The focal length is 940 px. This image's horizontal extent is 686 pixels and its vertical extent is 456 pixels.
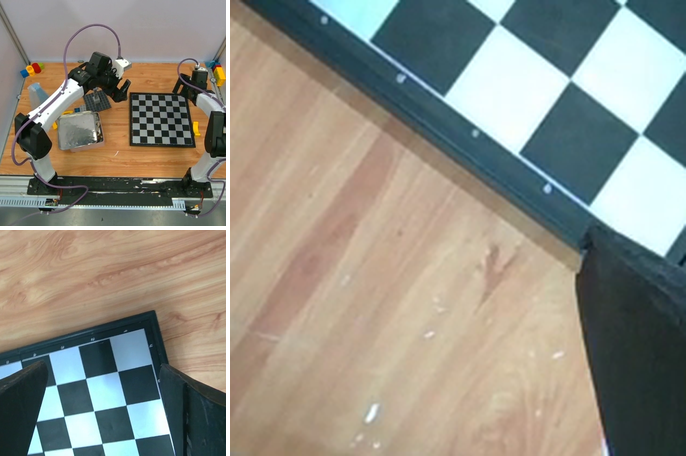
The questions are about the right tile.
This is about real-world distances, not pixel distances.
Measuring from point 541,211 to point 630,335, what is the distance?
23.8 centimetres

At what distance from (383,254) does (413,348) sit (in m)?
0.040

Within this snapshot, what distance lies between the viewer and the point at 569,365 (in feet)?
1.319

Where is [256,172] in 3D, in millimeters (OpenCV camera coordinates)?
(-79, -21, 359)

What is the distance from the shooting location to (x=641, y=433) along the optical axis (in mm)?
129

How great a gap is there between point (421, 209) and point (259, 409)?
101 mm

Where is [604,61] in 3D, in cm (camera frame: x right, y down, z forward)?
(5.5, -6.4, 36.9)

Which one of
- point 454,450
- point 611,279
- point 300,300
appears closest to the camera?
point 611,279

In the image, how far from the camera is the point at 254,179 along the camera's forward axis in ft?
1.179

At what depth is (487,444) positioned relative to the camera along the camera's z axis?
0.396 m

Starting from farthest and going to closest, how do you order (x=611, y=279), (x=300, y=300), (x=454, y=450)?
(x=454, y=450), (x=300, y=300), (x=611, y=279)

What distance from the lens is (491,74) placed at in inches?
14.07

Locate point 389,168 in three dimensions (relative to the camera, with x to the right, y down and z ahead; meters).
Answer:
(-0.028, -0.024, 0.373)

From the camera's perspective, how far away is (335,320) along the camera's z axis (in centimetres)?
37.4

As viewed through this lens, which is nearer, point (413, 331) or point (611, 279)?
point (611, 279)

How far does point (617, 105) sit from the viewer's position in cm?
37.2

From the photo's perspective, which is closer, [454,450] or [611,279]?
[611,279]

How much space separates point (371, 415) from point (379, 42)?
0.487 ft

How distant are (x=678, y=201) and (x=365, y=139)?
0.124 metres

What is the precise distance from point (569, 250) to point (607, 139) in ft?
0.165

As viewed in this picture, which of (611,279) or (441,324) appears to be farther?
(441,324)

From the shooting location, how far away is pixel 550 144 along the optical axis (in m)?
0.367

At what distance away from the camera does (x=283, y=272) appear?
0.366 metres
